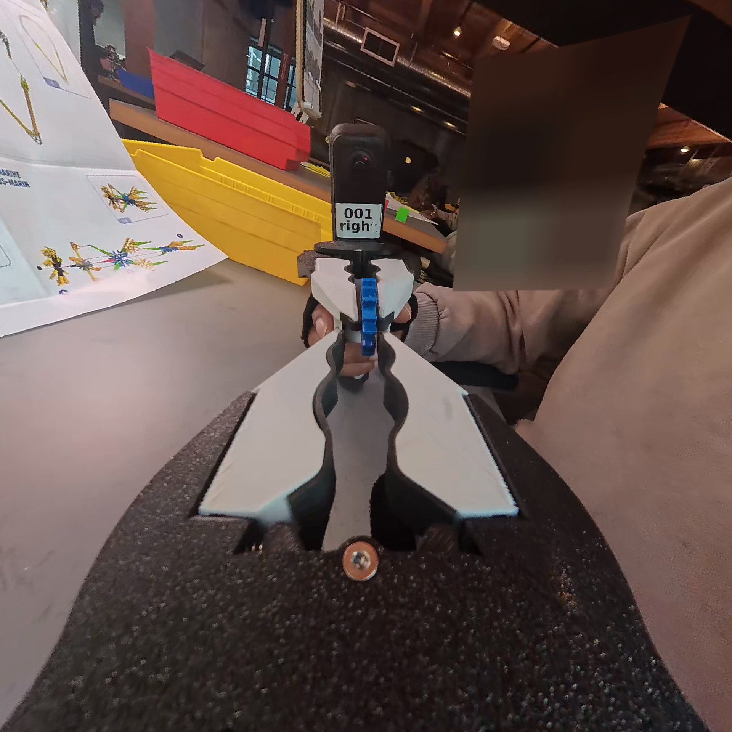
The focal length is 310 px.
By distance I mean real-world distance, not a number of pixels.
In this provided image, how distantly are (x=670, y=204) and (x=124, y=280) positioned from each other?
0.549 metres

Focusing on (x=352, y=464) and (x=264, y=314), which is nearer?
(x=352, y=464)

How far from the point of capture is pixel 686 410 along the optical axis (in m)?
0.212

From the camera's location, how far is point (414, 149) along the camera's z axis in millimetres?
4972

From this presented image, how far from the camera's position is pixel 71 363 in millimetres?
224

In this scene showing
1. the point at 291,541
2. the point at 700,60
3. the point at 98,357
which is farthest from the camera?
the point at 700,60

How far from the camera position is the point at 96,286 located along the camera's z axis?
0.296 m

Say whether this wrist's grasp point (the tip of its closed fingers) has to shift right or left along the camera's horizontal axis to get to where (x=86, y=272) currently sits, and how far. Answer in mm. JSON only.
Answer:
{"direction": "left", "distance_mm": 270}

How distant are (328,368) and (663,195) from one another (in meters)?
6.761

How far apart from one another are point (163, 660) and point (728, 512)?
27.5 centimetres

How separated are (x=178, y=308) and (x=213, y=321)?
1.49 inches

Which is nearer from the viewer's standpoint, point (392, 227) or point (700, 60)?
point (392, 227)

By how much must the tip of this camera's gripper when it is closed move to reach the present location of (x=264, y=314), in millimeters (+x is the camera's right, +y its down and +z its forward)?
(-125, -49, 225)

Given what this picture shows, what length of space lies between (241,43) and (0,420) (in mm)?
5989

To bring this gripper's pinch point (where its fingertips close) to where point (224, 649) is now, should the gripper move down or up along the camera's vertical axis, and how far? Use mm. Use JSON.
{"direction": "down", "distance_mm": 54}

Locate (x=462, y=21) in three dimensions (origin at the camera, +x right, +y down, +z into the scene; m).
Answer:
(1.380, -4.944, 4.403)

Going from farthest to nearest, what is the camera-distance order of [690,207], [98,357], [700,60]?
1. [700,60]
2. [690,207]
3. [98,357]

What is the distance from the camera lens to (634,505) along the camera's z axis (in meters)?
0.213

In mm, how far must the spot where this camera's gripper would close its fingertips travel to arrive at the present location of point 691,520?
229

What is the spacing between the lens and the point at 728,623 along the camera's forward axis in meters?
0.160

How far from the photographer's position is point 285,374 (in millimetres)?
104

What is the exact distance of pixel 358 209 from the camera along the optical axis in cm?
25.7

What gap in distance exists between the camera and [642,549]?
0.199 m

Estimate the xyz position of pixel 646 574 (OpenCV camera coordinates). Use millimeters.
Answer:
(176, 130, 192)

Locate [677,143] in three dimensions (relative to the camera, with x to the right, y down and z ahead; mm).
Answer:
(4282, -3055, 4225)

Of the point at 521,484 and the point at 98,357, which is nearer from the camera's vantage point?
the point at 521,484

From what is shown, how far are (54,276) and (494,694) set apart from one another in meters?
0.397
